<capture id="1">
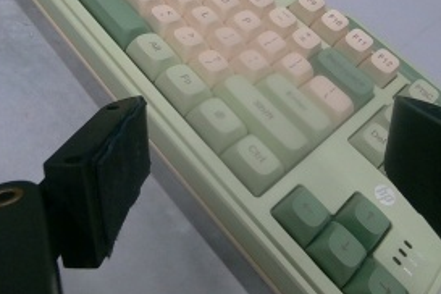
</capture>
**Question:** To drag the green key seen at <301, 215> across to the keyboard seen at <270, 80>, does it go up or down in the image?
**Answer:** up

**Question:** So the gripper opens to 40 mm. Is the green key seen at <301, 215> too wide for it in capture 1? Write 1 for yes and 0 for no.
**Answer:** 0

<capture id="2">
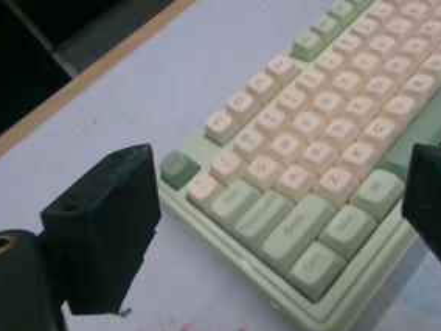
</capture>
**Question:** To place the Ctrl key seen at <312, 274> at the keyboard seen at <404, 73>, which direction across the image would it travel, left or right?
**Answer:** right

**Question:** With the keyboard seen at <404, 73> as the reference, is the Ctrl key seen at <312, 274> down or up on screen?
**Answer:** down

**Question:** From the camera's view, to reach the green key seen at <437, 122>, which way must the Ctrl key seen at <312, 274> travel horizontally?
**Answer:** right

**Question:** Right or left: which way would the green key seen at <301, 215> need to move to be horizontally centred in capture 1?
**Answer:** left

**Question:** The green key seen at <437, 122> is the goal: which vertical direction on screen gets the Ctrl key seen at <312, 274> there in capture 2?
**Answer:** up

